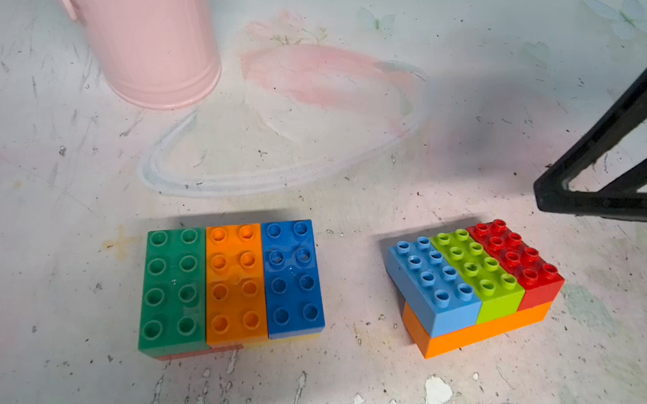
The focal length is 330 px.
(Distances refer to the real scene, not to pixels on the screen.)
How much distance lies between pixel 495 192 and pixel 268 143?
0.666 feet

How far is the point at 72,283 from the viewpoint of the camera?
8.59 inches

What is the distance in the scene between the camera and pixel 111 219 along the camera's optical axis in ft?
0.788

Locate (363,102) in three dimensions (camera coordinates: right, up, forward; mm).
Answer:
(38, 87, 317)

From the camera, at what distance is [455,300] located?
0.592ft

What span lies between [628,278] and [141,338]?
370 mm

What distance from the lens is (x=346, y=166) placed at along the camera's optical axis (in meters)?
0.281

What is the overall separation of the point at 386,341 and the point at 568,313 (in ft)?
0.501

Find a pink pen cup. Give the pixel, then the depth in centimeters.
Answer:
(135, 9), 22.1 centimeters

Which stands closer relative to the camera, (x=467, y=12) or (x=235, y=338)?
(x=235, y=338)

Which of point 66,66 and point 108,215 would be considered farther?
point 66,66

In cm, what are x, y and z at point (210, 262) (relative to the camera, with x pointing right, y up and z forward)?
(-6.5, -3.3, 19.3)

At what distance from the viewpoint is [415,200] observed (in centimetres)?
27.5

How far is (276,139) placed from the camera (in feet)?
0.936

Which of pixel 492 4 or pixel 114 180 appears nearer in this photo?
pixel 114 180

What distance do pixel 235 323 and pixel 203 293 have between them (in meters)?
0.024

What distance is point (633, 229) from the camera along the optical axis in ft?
0.965

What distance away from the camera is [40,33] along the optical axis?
12.17 inches
